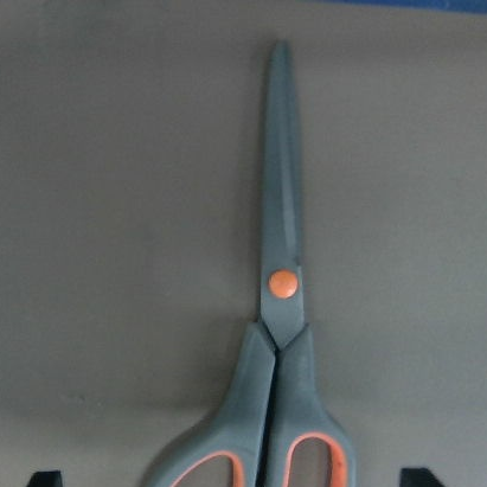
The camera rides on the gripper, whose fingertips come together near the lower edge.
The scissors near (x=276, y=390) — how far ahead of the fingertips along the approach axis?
Approximately 41 mm.

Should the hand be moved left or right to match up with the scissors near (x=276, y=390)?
Right.

